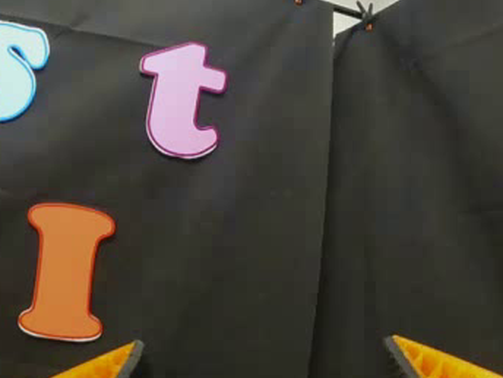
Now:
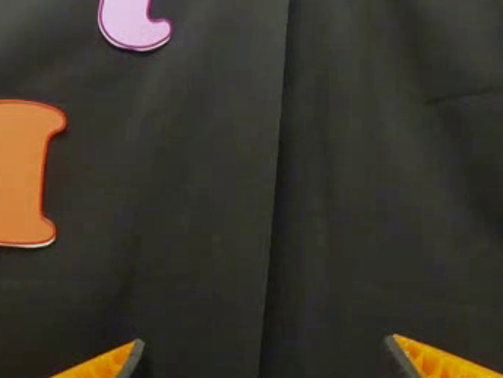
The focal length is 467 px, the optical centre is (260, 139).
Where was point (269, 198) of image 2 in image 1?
[313, 299]
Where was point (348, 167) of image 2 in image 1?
[391, 271]
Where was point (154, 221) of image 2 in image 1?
[200, 322]
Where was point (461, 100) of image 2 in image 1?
[502, 210]
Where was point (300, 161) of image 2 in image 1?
[343, 264]
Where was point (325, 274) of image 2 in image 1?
[367, 372]
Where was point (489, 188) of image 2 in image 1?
out of view
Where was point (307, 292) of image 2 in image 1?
out of view
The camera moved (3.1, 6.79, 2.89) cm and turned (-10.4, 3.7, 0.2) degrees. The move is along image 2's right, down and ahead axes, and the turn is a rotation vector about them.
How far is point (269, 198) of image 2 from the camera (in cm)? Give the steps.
In image 1: (313, 299)
Lens distortion: too large to triangulate
Depth ≈ 94.3 cm
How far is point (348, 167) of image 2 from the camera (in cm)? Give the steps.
In image 1: (391, 271)
Lens distortion: too large to triangulate
Depth ≈ 84.8 cm
